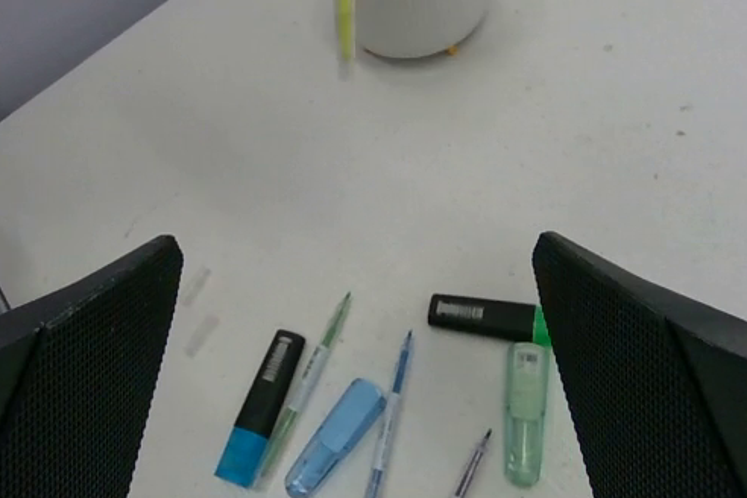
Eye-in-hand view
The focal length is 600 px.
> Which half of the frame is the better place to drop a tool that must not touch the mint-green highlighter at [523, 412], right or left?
left
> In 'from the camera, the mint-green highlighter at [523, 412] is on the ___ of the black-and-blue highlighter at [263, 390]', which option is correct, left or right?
right
